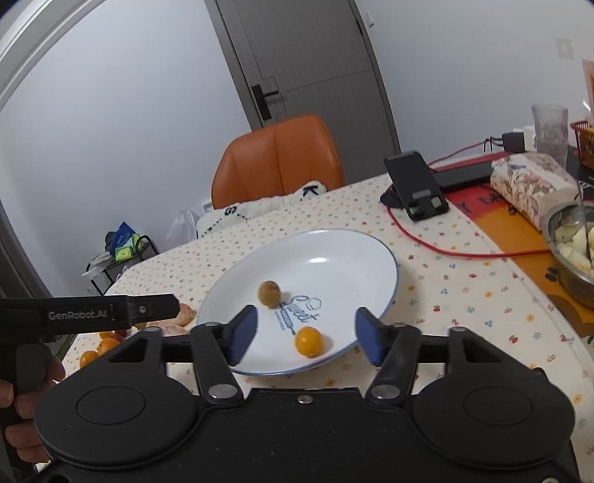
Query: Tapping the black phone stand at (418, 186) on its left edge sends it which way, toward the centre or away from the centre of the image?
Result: Away from the centre.
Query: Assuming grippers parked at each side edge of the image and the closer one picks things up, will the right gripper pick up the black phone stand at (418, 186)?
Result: Yes.
